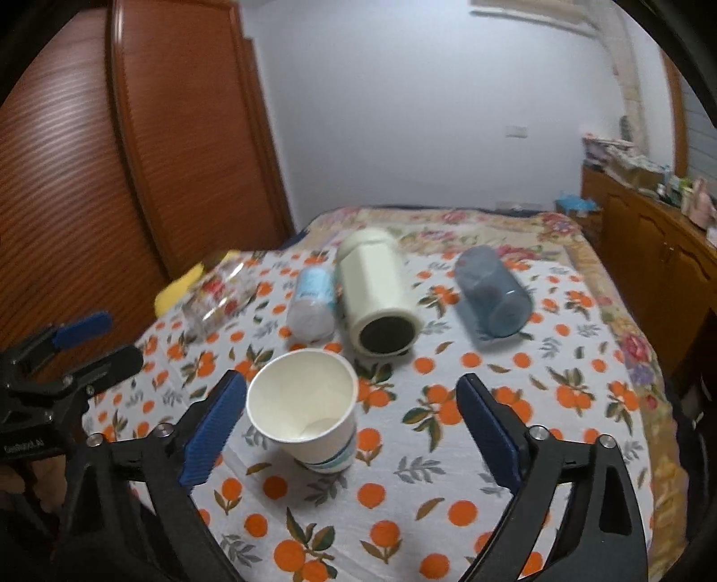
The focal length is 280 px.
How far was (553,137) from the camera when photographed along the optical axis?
1.401 m

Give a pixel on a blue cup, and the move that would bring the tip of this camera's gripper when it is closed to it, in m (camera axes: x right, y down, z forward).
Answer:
(493, 296), offset (0.143, -0.037, 0.123)

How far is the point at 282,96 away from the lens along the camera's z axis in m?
1.827

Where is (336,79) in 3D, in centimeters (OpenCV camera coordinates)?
(-11.6, -169.9, 165.0)

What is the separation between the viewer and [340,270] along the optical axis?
31.9 cm

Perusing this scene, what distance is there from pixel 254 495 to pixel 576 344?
358 millimetres

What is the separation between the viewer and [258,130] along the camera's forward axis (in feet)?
3.714

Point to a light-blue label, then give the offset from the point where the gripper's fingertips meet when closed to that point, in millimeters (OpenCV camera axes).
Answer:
[316,283], offset (-42, -53, 189)

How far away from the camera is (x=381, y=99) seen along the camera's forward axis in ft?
5.507

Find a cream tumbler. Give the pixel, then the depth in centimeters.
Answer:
(377, 300), 24.7 centimeters

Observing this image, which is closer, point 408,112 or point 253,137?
point 253,137

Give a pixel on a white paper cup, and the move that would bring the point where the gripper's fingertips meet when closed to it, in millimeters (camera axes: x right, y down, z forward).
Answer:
(305, 403), offset (-35, 42, 62)

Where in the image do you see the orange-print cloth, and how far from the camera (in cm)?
(403, 493), 16.4 cm

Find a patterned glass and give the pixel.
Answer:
(215, 300)

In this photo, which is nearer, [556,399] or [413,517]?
[413,517]

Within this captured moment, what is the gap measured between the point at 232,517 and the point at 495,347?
0.299m

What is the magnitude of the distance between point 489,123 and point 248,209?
177.2 cm

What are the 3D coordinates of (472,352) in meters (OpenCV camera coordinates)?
(0.126, 0.058, 0.264)

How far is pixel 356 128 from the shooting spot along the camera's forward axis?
74.07 inches

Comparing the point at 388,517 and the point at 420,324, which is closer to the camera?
the point at 388,517

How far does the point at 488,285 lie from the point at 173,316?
0.477 m

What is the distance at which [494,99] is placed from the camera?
4.645 feet

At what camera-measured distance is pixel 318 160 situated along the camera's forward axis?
2132mm
